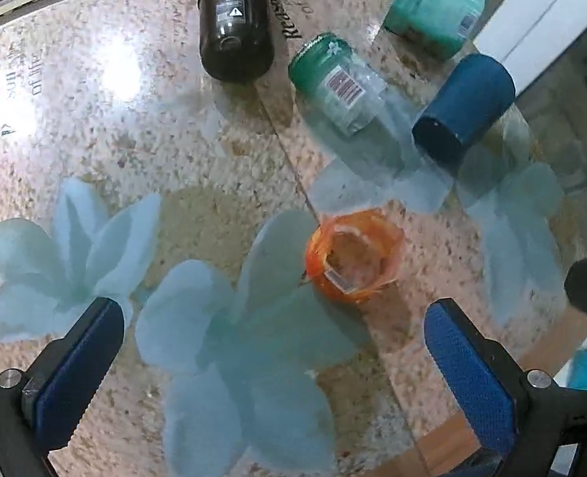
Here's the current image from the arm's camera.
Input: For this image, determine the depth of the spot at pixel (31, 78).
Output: I'd say 28 cm.
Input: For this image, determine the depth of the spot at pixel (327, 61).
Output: I'd say 27 cm.
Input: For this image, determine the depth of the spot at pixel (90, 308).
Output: I'd say 10 cm.
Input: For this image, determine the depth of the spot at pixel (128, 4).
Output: I'd say 32 cm.
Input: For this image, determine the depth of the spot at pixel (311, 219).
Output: I'd say 30 cm.
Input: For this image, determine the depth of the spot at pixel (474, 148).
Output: I'd say 35 cm.
